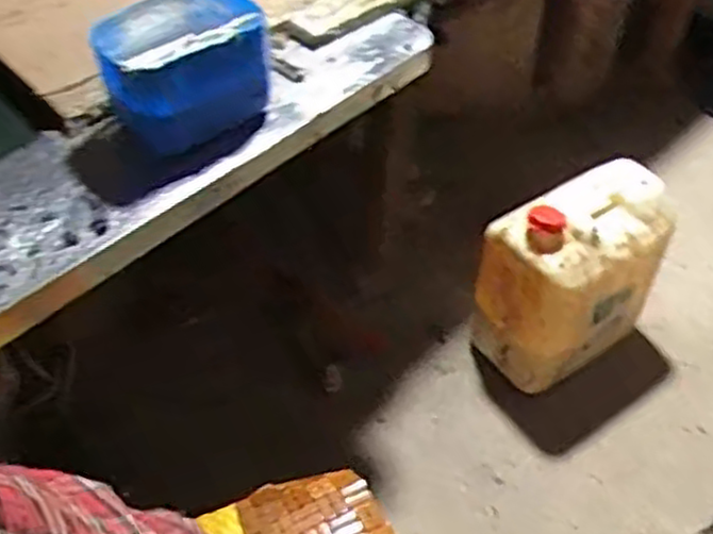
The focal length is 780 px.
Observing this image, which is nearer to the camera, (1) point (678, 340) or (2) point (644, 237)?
(2) point (644, 237)

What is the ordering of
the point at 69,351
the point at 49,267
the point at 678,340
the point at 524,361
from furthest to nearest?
1. the point at 678,340
2. the point at 524,361
3. the point at 69,351
4. the point at 49,267

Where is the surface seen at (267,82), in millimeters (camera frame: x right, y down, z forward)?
(-111, -231, 980)

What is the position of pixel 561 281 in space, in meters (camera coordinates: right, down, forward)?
(0.358, 0.025, 1.361)

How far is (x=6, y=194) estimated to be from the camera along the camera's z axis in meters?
0.88

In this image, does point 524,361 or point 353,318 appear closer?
point 524,361

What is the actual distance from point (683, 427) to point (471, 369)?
434 millimetres

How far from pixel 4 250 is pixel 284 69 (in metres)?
0.44

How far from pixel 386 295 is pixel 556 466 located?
1.725 ft

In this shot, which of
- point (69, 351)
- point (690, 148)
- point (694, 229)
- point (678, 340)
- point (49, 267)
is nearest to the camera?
point (49, 267)

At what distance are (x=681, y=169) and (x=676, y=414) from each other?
2.579ft

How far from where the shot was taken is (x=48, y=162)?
36.91 inches

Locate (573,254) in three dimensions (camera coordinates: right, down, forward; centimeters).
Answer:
(37.5, -2.1, 134.8)

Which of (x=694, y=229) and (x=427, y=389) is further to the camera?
(x=694, y=229)

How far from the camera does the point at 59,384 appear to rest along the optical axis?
1.16 m

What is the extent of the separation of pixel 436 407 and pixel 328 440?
23.1 centimetres

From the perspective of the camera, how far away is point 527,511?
141.7 cm

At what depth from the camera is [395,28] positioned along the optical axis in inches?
46.29

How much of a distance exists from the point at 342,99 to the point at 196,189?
250 millimetres

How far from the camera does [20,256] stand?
817 millimetres

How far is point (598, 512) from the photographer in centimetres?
140.1

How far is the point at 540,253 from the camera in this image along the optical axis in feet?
4.52

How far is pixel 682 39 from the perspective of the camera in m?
2.11
